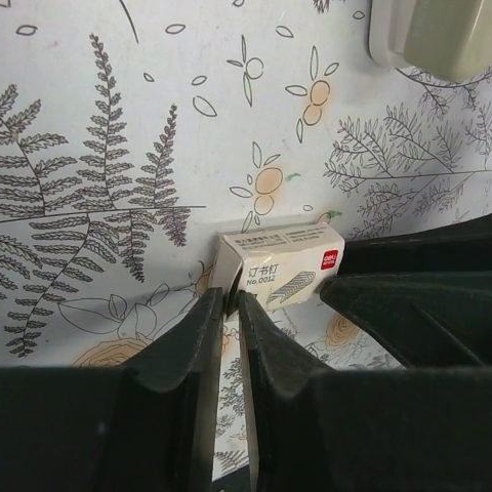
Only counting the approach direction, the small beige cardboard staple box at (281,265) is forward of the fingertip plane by 0.4 in.
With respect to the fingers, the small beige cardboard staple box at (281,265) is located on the right.
